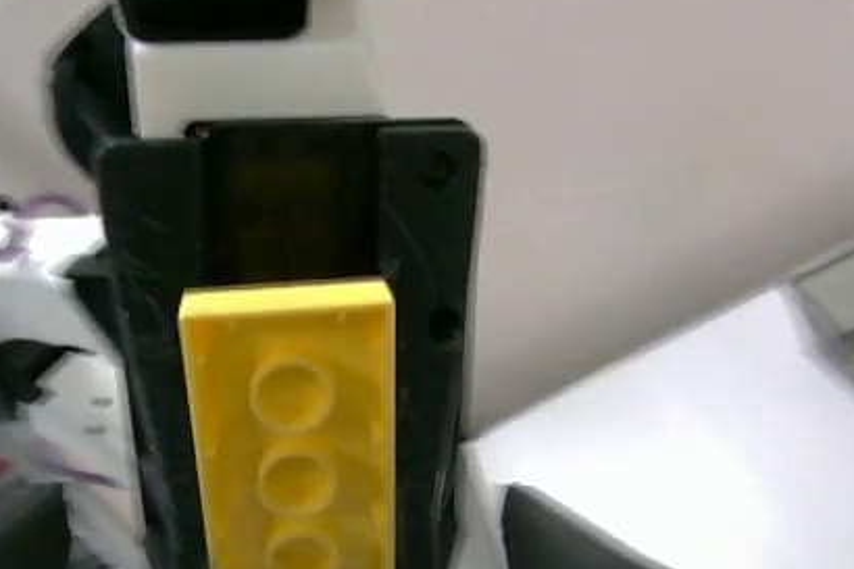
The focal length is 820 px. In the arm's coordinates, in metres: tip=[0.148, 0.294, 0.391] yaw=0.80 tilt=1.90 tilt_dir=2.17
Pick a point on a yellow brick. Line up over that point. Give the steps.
Yellow brick: pixel (288, 363)
Where the gripper would land: below the picture
Error right in the picture ~ 0.020 m
Error up in the picture ~ -0.013 m, after correcting for the viewing angle (in raw pixels, the point is above the landing spot)
Picture right, in the arm's axes = (cos(yaw), sin(yaw)) = (cos(0.80), sin(0.80)) = (0.697, 0.717)
Picture up, in the arm's axes = (-sin(yaw), cos(yaw)) = (-0.717, 0.697)
Move = error right * picture right + error up * picture up = 0.020 * (0.697, 0.717) + (-0.013) * (-0.717, 0.697) = (0.023, 0.005) m
New position = tip + move = (0.148, 0.294) + (0.023, 0.005) = (0.171, 0.299) m
Distance to move = sqrt(0.023**2 + 0.005**2) = 0.024 m
Lined up already (within 0.02 m)? 0.024 >= 0.02, so no
